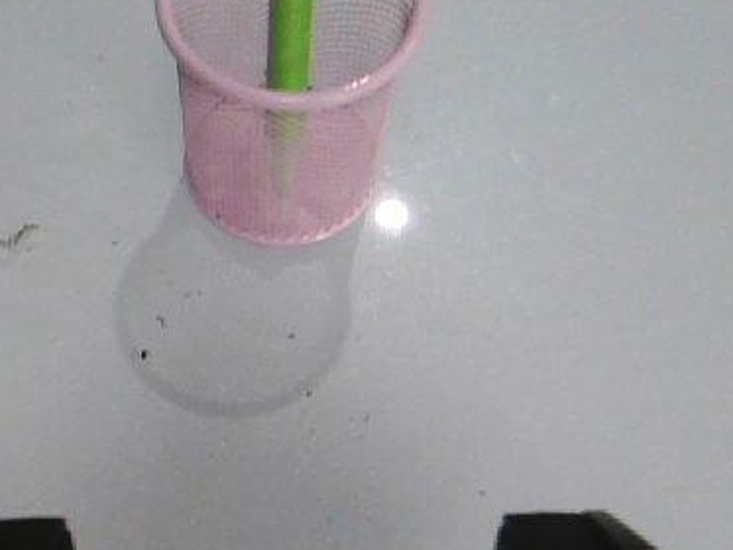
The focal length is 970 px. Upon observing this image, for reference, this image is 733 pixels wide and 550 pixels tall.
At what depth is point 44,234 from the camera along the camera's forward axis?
382 mm

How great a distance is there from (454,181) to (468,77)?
5.6 centimetres

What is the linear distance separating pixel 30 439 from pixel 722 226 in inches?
11.39

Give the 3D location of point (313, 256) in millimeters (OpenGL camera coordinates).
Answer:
(-21, 8, -391)

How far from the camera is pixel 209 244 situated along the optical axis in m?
0.389

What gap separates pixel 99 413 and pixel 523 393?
0.160m

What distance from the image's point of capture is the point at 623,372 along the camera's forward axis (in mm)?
382

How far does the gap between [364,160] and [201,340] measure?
0.092m

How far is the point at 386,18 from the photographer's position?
0.345 meters

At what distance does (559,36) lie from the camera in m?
0.460

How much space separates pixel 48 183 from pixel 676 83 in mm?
278

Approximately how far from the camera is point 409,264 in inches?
15.53

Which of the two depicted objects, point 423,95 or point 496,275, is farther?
point 423,95

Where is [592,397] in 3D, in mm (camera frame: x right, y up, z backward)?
(85, -47, -376)

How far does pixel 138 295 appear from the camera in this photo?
1.227ft

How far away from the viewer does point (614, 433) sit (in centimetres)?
37.0

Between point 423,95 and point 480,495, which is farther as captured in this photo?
point 423,95

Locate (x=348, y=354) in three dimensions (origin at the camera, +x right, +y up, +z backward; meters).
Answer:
(-0.007, -0.031, -0.373)

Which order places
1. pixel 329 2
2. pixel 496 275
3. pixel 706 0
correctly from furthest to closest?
pixel 706 0, pixel 496 275, pixel 329 2

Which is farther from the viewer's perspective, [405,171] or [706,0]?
[706,0]

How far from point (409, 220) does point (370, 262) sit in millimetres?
26

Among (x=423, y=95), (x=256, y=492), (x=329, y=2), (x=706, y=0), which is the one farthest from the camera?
(x=706, y=0)

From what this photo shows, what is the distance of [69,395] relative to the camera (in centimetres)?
35.1
